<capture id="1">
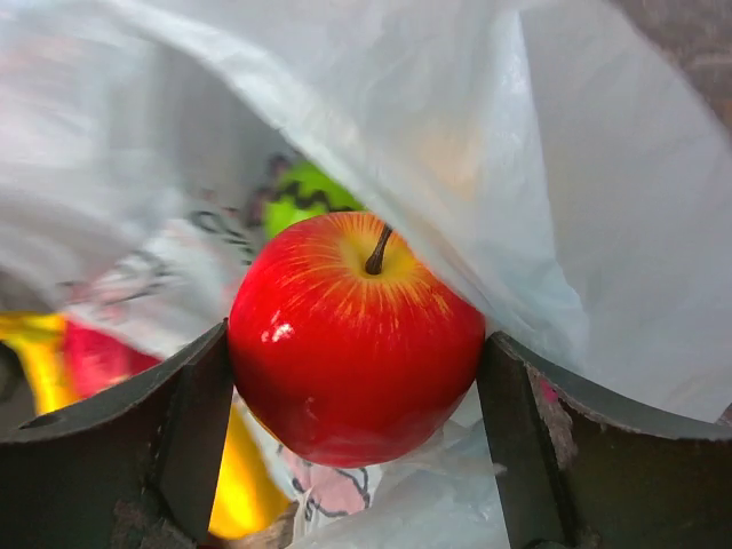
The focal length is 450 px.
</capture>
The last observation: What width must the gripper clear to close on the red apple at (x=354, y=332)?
7.0cm
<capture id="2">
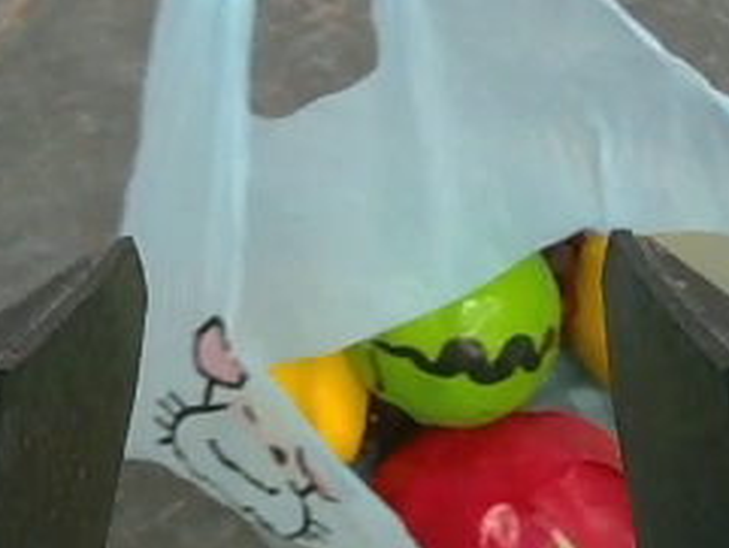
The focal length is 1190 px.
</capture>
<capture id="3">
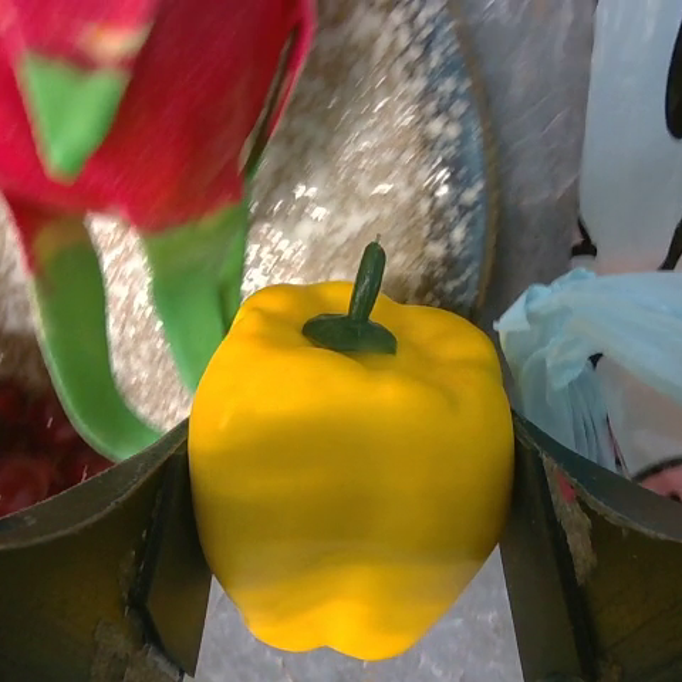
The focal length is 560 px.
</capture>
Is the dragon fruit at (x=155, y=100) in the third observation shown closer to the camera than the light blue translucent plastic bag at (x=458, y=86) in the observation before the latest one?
Yes
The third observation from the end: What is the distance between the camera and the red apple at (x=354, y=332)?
11.2cm
